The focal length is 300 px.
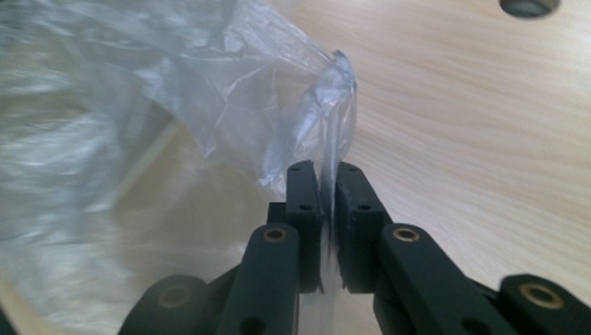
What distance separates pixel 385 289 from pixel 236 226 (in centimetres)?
18.6

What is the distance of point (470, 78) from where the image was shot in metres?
0.272

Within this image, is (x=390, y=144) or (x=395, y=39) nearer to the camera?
(x=390, y=144)

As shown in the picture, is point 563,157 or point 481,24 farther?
point 481,24

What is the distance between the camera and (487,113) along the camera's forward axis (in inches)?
10.03

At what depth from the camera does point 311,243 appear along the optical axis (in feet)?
0.264

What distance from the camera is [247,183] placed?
0.249 m

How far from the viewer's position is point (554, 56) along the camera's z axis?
262 millimetres

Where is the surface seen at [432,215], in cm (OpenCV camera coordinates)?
(10.6, 3.7, 23.2)

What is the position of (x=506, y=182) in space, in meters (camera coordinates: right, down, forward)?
(0.161, 0.012, 0.229)

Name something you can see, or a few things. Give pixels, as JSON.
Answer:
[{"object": "bag", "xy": [230, 84]}]

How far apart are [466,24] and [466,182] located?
6.61 inches

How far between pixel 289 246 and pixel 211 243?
0.195 m

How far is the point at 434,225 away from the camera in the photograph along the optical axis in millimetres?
228

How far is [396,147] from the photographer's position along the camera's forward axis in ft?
0.858

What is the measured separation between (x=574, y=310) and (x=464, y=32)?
0.310 meters

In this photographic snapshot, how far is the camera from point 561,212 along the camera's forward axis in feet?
0.698
